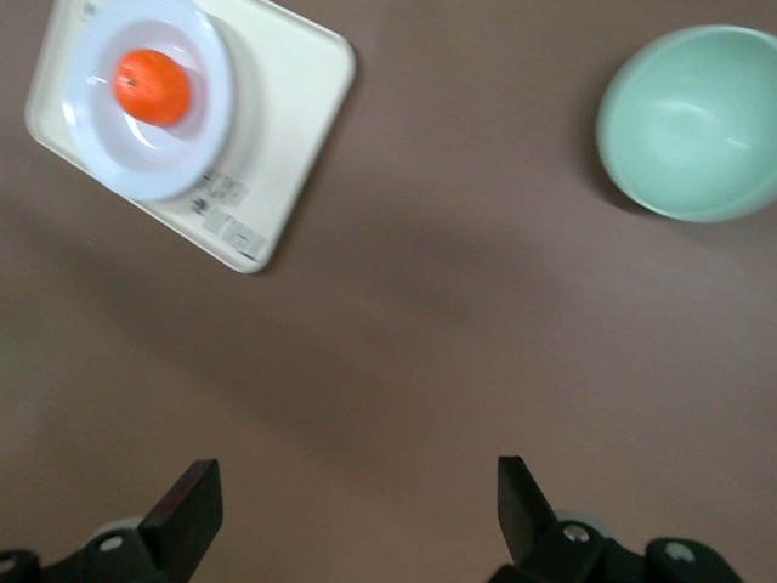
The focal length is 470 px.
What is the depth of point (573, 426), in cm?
43.8
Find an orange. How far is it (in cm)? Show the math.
Position in the image: (152, 90)
Edges: (141, 120), (163, 54)
Size in the image = sqrt((163 - 141)^2 + (120 - 54)^2) = 70 px
Physical size: about 7.2 cm
Depth = focal length * physical size / size in the image = 470 * 7.2 / 70 = 48.3 cm
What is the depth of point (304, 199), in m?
0.494
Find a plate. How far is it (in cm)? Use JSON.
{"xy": [147, 163], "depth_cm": 54.3}
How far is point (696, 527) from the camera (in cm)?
41.5
